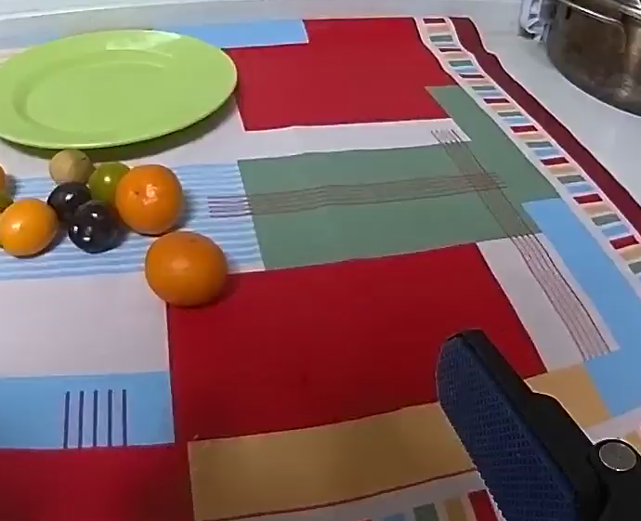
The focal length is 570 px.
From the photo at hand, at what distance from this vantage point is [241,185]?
0.369 meters

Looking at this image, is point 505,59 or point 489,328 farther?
point 505,59

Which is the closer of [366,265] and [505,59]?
[366,265]

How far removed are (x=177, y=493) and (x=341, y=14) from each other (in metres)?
0.500

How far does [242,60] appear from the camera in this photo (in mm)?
503

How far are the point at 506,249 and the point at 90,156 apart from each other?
0.286 metres

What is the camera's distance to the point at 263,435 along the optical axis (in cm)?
24.2

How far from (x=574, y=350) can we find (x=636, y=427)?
58 mm

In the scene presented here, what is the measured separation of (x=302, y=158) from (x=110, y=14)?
270 millimetres

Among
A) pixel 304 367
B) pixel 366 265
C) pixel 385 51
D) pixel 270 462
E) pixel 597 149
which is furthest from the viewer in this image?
pixel 385 51

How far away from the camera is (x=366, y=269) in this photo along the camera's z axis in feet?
1.061

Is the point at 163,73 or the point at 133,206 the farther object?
the point at 163,73

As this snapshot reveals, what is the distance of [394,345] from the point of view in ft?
0.939

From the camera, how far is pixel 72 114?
403 millimetres

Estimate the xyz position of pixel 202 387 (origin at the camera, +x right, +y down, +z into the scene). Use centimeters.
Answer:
(-5.2, 6.0, 25.6)

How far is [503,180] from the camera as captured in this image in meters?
0.402

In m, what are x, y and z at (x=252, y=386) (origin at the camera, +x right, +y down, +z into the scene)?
(-0.030, 0.059, 0.260)

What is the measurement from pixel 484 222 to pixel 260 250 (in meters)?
0.148

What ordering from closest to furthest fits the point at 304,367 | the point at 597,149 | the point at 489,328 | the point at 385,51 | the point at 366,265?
the point at 304,367, the point at 489,328, the point at 366,265, the point at 597,149, the point at 385,51

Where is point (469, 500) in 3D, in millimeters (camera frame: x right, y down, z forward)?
(67, 104, 226)

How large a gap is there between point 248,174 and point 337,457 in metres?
0.209

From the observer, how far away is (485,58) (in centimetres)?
55.7

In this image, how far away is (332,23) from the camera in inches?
21.83
